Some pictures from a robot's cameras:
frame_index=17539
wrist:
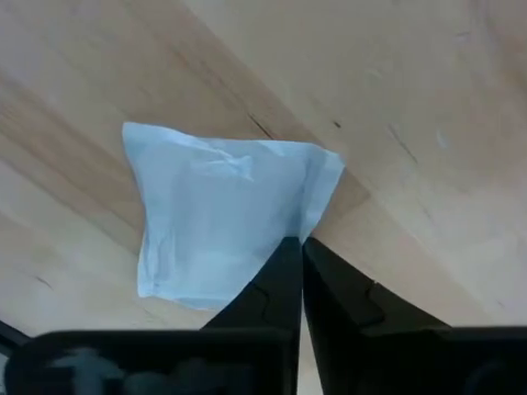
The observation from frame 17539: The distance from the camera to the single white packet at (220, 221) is 96 millimetres.
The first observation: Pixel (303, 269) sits 90 millimetres from the camera.
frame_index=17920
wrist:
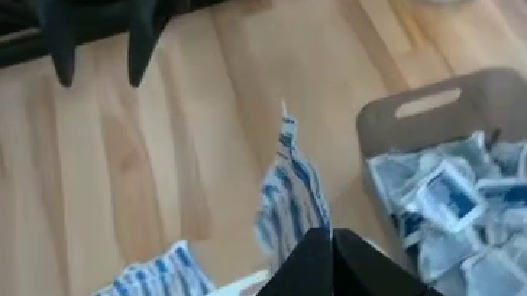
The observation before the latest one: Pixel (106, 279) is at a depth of 109 millimetres.
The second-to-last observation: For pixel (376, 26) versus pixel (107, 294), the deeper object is pixel (107, 294).
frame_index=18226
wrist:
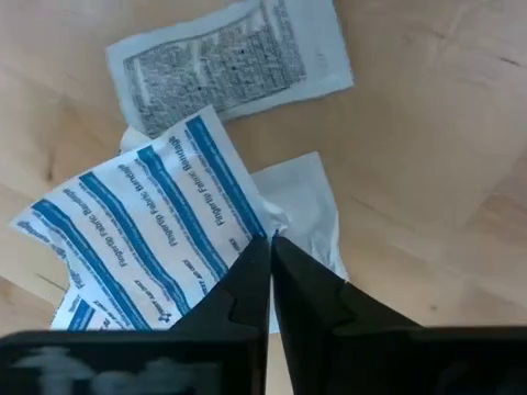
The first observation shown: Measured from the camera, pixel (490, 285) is 97 millimetres away.
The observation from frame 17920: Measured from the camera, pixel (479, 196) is 347 millimetres away.
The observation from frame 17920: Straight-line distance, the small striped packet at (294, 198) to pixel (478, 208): 263 millimetres.
